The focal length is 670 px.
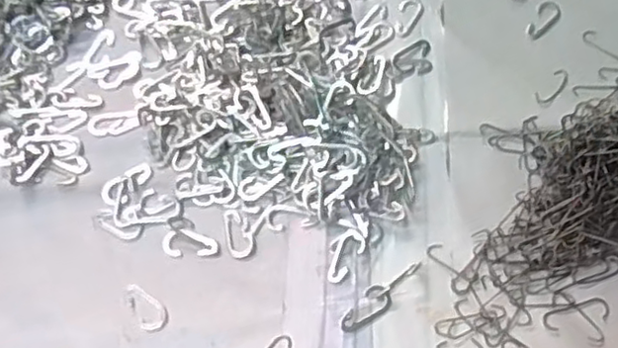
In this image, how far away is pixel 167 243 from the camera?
465 mm

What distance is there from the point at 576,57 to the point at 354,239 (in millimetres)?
219

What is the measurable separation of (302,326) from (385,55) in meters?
0.216

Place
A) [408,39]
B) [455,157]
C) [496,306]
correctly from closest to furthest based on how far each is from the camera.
[496,306], [455,157], [408,39]

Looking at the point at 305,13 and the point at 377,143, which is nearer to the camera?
the point at 377,143

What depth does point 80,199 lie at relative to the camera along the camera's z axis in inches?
19.57

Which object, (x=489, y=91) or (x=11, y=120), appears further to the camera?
(x=11, y=120)

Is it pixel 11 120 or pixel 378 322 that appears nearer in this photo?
pixel 378 322

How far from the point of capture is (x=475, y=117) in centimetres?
47.4

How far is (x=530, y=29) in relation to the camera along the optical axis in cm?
50.6

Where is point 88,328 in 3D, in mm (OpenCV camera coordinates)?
(-138, 99, 449)

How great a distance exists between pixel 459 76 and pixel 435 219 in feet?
0.395

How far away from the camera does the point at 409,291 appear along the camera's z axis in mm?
419

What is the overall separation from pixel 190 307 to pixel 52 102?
0.670 feet

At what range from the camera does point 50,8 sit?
0.582m

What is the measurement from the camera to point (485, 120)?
0.469 m

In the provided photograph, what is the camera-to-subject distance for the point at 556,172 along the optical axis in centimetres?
41.9

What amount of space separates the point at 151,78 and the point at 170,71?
0.049 feet

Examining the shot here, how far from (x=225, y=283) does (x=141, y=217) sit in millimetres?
79

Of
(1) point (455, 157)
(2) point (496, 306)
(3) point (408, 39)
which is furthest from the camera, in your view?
(3) point (408, 39)

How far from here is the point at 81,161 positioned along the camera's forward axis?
51.1 centimetres

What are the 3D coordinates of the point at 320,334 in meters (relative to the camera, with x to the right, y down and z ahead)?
(0.007, 0.100, 0.414)

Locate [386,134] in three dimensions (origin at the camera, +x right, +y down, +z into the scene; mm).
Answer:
(54, -27, 465)
